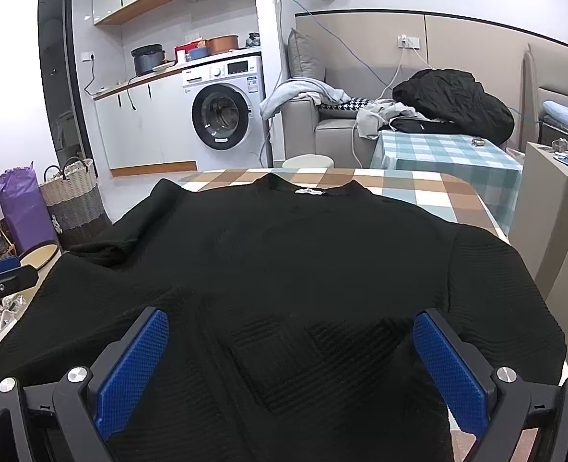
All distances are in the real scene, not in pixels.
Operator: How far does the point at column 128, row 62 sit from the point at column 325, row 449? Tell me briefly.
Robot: Roughly 3.77m in a straight line.
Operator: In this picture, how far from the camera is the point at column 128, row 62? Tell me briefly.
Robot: The camera is 2.67m from the point at column 128, row 62.
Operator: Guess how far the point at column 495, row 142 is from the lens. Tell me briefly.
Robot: I'd estimate 1.35m.
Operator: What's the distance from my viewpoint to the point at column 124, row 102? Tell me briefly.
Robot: It's 2.34m away.
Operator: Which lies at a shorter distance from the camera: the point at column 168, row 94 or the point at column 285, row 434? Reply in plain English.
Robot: The point at column 285, row 434, by the look of it.
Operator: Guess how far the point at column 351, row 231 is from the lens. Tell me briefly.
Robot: That's 0.40m.
